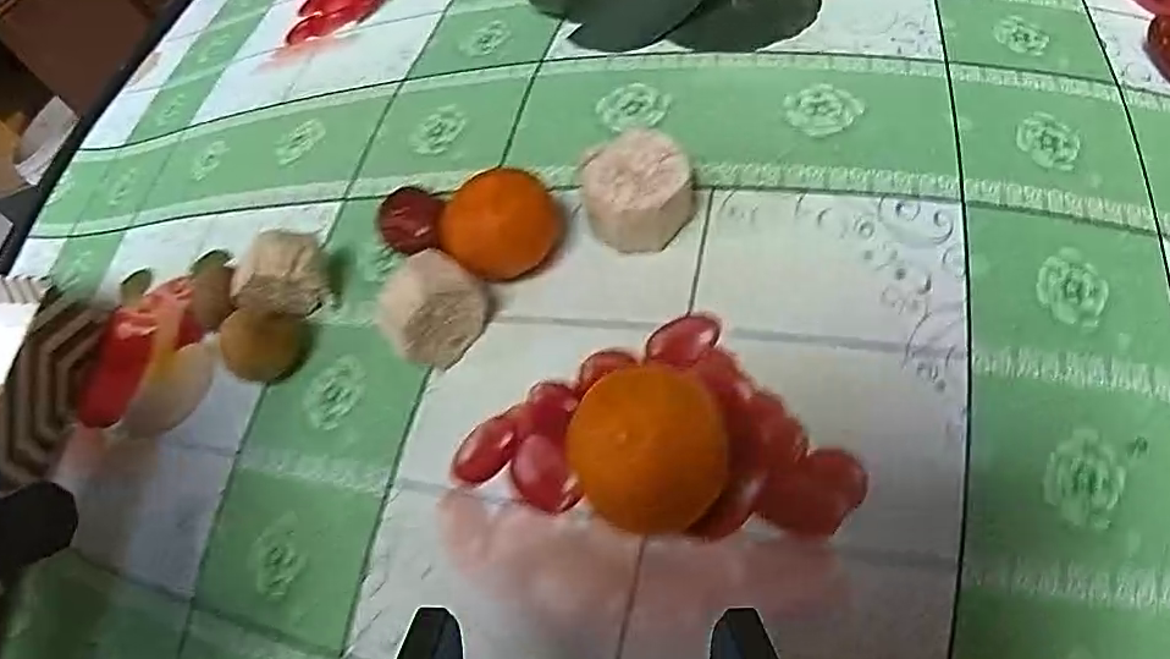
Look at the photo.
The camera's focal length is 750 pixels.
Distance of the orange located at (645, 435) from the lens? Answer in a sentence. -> In camera coordinates, the orange located at (645, 435) has a depth of 14.0 cm.
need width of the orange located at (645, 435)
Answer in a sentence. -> The breadth of the orange located at (645, 435) is about 3.1 cm.
